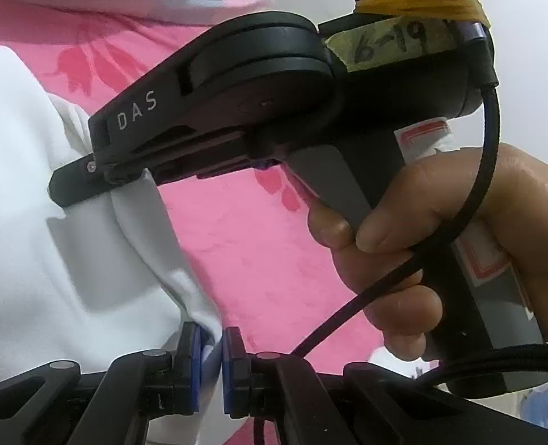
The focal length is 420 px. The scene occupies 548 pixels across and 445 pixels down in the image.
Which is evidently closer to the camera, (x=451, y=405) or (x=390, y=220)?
(x=451, y=405)

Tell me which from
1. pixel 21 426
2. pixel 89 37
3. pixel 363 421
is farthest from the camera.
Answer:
pixel 89 37

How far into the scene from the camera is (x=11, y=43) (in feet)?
0.952

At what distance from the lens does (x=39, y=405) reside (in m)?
0.069

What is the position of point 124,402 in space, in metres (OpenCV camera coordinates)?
(-0.029, 0.036, 0.075)

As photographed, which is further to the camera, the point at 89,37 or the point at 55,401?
the point at 89,37

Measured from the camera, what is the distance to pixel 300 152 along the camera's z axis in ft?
0.531

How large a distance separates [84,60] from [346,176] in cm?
30.4

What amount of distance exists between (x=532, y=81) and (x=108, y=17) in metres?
1.239

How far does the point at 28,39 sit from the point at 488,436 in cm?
40.7

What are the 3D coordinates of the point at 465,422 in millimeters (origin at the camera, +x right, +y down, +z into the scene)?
(39, 38, 71)

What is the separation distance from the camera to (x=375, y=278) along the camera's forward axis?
0.164m

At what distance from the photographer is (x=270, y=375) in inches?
4.16

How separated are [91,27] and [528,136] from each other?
1.253 meters

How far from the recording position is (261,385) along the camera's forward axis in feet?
0.337

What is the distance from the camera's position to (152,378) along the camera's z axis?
97 millimetres

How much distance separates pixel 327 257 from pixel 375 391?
1.155ft

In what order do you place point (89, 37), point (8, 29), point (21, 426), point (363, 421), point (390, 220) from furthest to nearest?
point (89, 37), point (8, 29), point (390, 220), point (363, 421), point (21, 426)

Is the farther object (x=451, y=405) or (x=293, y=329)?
(x=293, y=329)

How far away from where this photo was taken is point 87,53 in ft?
1.160

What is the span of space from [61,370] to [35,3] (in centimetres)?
39.2

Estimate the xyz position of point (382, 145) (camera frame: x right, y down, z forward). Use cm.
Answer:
(4.2, -2.9, 15.7)

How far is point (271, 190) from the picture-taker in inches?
17.10
